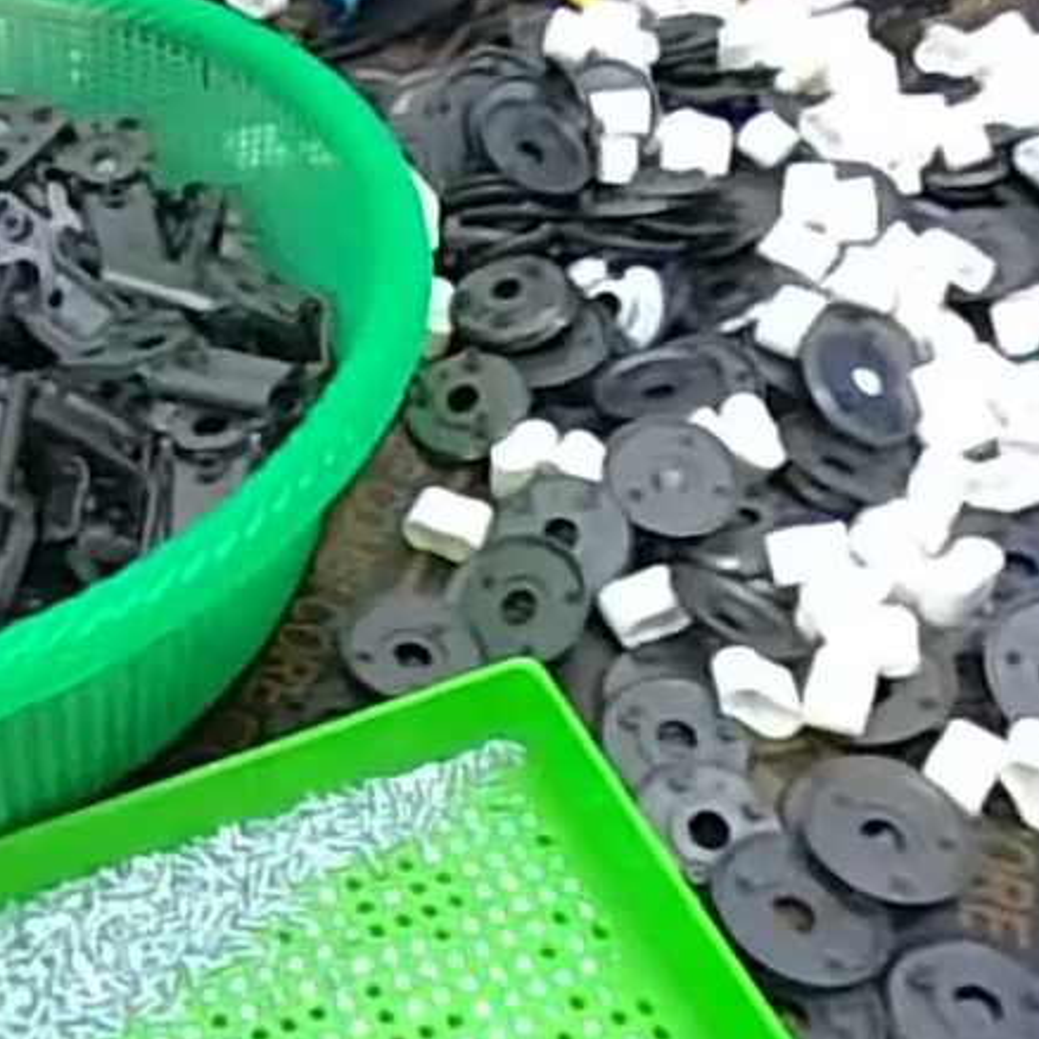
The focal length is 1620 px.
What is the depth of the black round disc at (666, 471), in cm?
49.6
